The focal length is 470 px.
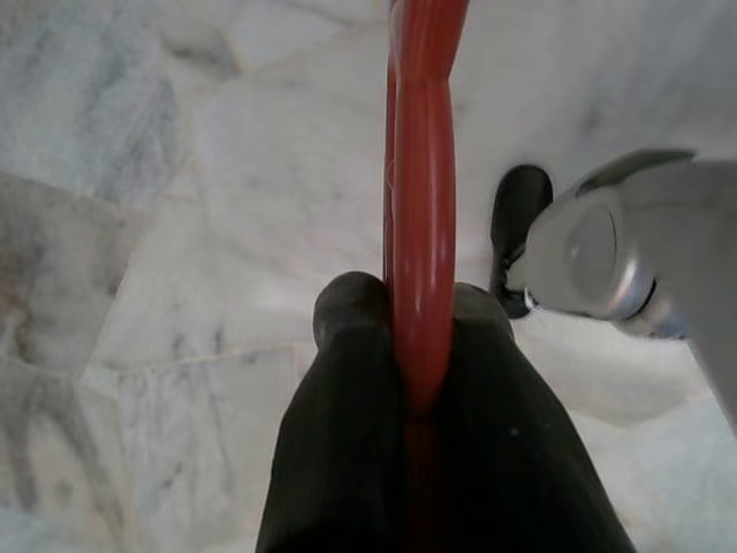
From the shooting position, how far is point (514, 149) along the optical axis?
1.903 ft

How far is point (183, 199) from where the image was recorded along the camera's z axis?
67.7 cm

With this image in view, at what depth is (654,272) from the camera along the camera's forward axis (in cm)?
23.3

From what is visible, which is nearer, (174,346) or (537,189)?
(537,189)

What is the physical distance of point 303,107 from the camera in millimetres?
620

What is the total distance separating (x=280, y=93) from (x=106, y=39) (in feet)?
0.86

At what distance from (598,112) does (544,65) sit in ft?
0.28

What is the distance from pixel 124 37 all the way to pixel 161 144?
0.489 feet

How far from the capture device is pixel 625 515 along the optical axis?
0.66 metres

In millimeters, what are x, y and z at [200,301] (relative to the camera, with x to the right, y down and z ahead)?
(-260, 36, 707)

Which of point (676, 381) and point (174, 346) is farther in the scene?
point (174, 346)

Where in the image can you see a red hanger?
[422, 172]

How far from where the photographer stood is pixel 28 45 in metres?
0.67

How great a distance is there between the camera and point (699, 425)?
0.62 m

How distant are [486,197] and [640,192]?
1.194ft

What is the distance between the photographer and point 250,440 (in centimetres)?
74.7

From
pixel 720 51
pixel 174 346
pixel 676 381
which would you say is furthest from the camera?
pixel 174 346

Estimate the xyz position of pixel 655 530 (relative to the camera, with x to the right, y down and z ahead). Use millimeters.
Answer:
(400, 357, 658)
